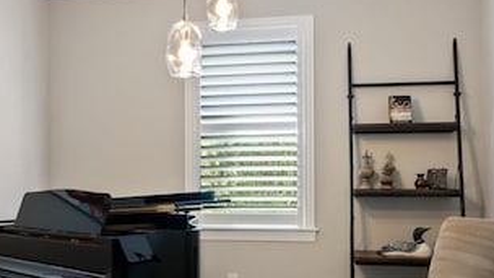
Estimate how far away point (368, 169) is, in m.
3.703
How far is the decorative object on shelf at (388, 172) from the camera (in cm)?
367.4
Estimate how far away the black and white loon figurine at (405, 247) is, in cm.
350.2
